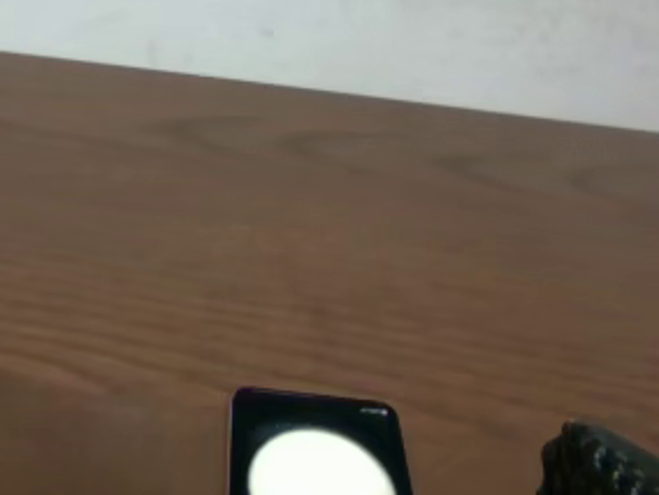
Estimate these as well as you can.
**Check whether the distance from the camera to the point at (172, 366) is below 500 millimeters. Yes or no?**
yes

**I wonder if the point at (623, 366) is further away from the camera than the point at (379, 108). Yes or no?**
no

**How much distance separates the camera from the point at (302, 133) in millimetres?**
around 543 millimeters

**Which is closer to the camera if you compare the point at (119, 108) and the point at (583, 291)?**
the point at (583, 291)

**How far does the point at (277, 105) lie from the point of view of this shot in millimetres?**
around 573 millimeters

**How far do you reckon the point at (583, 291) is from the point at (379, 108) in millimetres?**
around 229 millimeters

